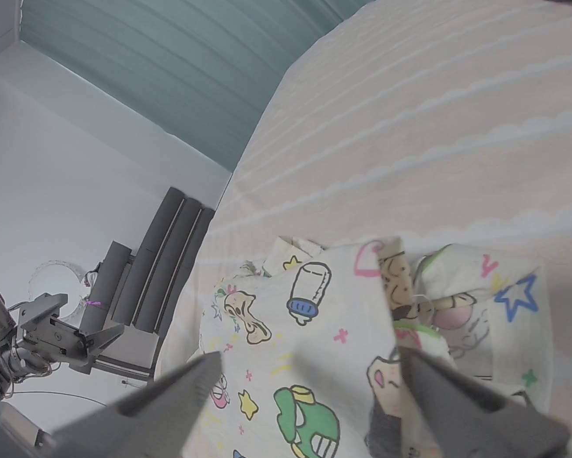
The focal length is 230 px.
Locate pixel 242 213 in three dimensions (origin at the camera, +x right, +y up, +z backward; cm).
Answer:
(-8.5, 3.1, -44.4)

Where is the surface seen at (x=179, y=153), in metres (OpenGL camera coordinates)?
(-1.007, 0.713, -1.977)

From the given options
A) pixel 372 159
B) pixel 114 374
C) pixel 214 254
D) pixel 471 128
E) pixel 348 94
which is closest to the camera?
pixel 471 128

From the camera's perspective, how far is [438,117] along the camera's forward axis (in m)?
0.175

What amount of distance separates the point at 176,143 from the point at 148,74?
0.686 metres

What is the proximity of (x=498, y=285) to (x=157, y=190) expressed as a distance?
2237 mm

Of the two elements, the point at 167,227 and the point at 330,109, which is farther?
the point at 167,227

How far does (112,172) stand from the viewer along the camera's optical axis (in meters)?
1.678

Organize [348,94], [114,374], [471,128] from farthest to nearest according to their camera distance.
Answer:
[114,374]
[348,94]
[471,128]

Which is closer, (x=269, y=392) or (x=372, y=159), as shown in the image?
(x=269, y=392)

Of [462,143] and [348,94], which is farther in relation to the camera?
[348,94]

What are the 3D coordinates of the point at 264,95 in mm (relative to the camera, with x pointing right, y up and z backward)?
(-167, 980, -1531)

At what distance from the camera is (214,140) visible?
1988 mm

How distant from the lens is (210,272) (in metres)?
0.435

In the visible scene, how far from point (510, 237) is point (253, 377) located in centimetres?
18.2

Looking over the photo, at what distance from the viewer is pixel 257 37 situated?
3.781ft

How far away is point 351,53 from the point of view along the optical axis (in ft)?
1.506

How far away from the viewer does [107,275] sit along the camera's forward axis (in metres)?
1.428

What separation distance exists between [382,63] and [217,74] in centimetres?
153.5

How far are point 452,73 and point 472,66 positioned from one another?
25 millimetres

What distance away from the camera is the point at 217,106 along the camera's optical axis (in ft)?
5.474

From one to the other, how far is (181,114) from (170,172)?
520 millimetres

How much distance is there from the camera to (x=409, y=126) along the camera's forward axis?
0.658ft
